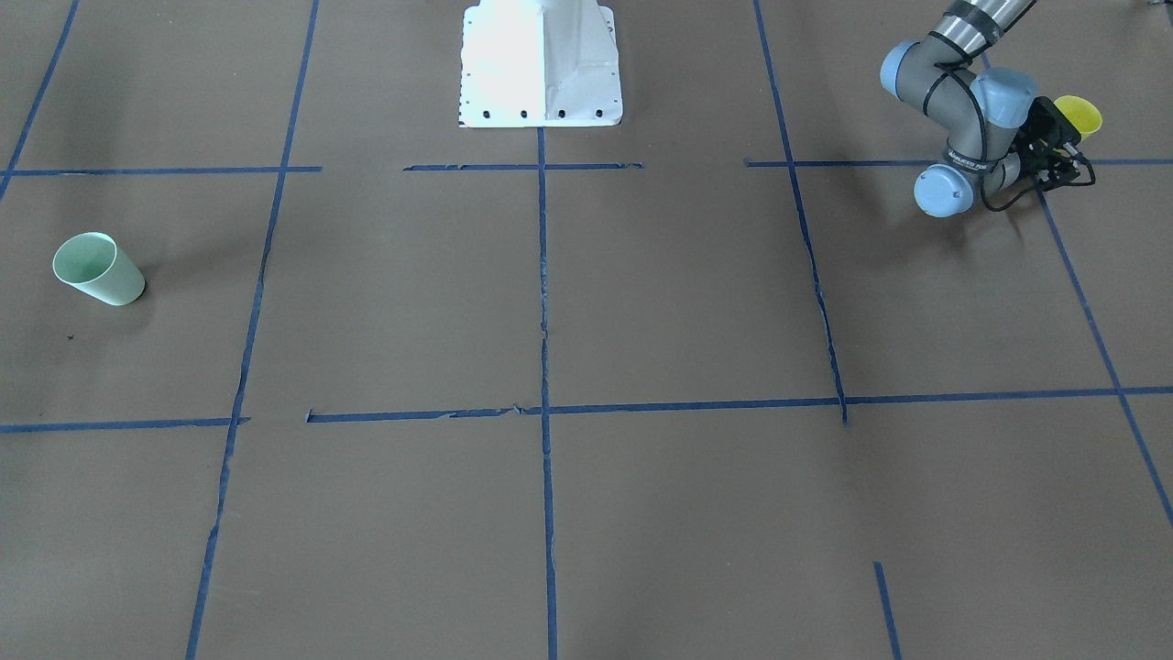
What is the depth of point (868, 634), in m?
0.732
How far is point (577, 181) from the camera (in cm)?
98.5
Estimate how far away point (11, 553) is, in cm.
73.5
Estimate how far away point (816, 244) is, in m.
0.964
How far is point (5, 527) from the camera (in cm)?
74.7
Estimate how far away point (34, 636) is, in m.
0.701
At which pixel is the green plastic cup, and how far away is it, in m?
(93, 262), 0.850 m
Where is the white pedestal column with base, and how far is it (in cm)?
(524, 63), 99.5 cm
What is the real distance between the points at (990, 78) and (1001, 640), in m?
0.691
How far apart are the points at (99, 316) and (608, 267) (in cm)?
70.4
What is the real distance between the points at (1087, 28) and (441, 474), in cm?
140.9
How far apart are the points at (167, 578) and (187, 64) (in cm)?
82.3
